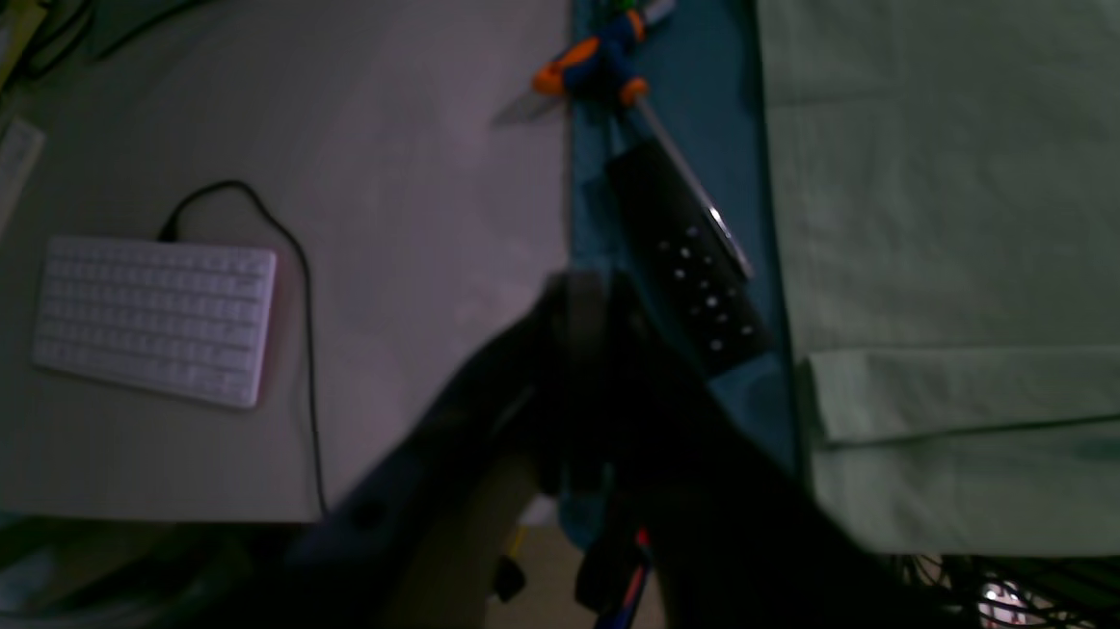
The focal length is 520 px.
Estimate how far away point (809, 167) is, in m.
0.306
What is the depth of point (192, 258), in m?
0.413
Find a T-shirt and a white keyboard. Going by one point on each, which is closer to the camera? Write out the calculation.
T-shirt: pixel (973, 240), depth ≈ 27.3 cm
White keyboard: pixel (153, 319), depth ≈ 43.3 cm
Depths: 27.3 < 43.3
Answer: T-shirt
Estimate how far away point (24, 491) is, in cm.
48.7
